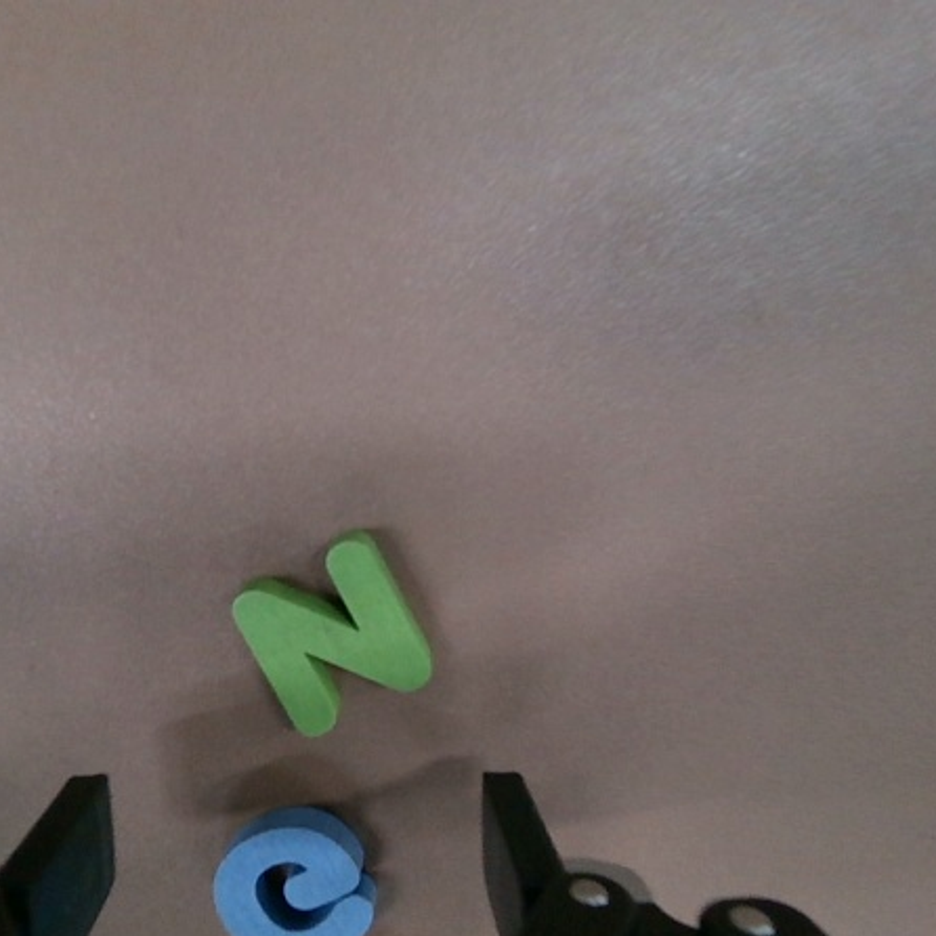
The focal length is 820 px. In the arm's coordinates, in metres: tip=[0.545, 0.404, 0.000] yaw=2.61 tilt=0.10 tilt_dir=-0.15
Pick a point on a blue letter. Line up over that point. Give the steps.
Blue letter: at (286, 886)
Where the gripper would land: (298, 794)
Offset right in the picture: about -0.002 m
Offset up in the picture: about -0.017 m
Picture right, in the arm's axes = (cos(yaw), sin(yaw)) = (cos(2.61), sin(2.61)) = (-0.862, 0.507)
Picture up, in the arm's axes = (-sin(yaw), cos(yaw)) = (-0.507, -0.862)
Move = offset right * picture right + offset up * picture up = -0.002 * (-0.862, 0.507) + (-0.017) * (-0.507, -0.862) = (0.010, 0.014) m
Goal = tip + move = (0.545, 0.404) + (0.010, 0.014) = (0.555, 0.418) m
Distance to move = sqrt(0.010^2 + 0.014^2) = 0.017 m
Lined up to begin with (within 0.02 m)? 0.017 < 0.02, so yes
